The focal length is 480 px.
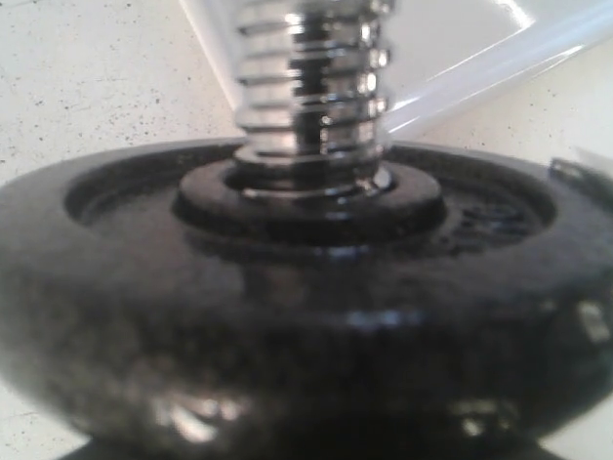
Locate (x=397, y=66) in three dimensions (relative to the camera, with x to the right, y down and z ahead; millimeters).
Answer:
(35, -63, 184)

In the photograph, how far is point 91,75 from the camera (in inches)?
5.77

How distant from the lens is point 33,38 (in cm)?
14.2

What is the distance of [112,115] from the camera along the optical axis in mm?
148

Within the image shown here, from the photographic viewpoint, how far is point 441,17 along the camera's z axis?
19.1cm

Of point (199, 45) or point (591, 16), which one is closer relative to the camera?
point (199, 45)

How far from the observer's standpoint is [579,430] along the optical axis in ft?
0.680

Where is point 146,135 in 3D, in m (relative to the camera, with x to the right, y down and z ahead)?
(-0.050, -0.030, 0.151)

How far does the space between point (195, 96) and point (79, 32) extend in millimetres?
39

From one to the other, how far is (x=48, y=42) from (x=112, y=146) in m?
0.036

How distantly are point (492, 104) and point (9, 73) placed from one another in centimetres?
17.4

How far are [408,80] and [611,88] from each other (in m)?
0.105

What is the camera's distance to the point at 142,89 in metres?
0.151

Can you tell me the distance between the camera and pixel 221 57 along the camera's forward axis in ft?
0.519

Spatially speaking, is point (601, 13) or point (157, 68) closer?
point (157, 68)

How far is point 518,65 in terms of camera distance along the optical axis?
20.3 cm

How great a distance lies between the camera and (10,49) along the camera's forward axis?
140 millimetres

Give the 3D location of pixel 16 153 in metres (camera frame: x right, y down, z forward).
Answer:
(-0.085, -0.022, 0.140)

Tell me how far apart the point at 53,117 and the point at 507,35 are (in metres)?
0.177

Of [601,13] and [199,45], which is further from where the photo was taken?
[601,13]

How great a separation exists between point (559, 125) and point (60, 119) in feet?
0.641
